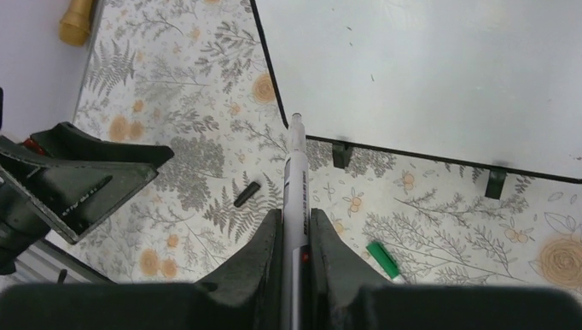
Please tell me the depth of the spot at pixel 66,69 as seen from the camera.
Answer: 71.4 centimeters
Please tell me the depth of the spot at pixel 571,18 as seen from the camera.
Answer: 22.6 centimeters
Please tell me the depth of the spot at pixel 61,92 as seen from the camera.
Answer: 71.7 centimeters
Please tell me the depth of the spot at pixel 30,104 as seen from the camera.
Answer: 67.4 centimeters
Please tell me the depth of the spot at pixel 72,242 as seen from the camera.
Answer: 30.0 centimeters
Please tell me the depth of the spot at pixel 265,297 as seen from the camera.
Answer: 7.3 centimeters
